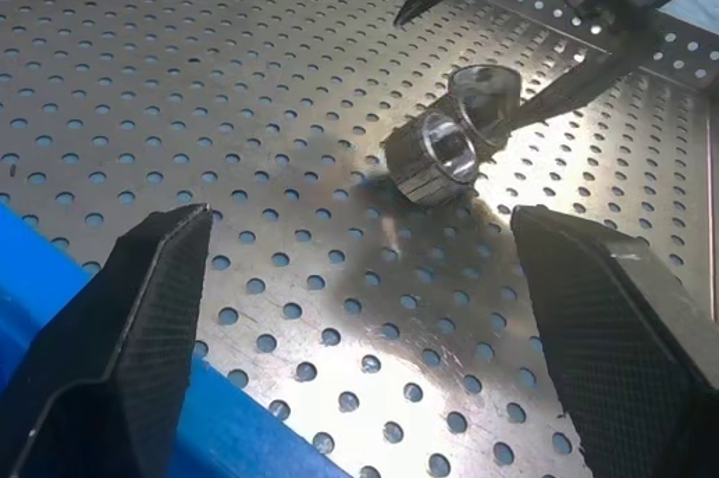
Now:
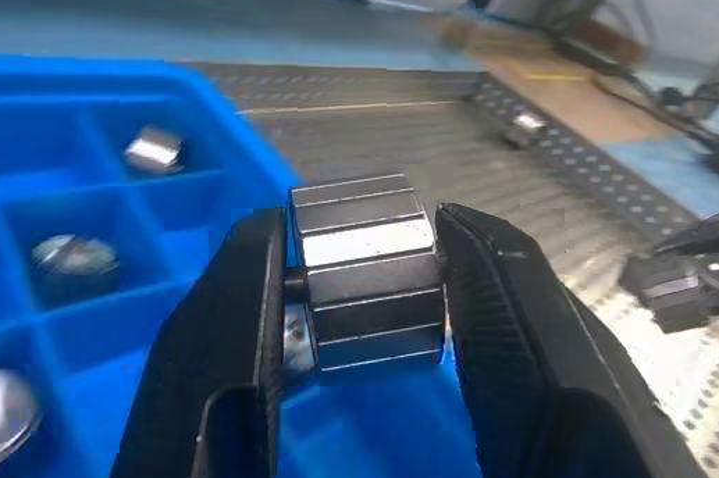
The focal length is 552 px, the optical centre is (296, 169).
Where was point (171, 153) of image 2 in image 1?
out of view
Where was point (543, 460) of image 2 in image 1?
on the gripper
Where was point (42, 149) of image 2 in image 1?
out of view
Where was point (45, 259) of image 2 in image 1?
out of view
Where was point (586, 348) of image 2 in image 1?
on the gripper
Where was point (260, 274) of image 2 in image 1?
on the gripper
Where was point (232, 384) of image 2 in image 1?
on the gripper
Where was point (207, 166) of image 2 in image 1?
out of view
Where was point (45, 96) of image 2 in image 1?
out of view
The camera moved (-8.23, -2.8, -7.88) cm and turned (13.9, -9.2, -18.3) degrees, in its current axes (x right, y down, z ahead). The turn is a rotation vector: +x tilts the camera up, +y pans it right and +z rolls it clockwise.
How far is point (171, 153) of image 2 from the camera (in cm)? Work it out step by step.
In image 1: out of view, so can't triangulate
Depth by eye ~ 25.3 cm
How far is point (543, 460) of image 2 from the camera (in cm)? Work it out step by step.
In image 1: it moves with the camera, so can't triangulate
Depth by eye ~ 6.1 cm
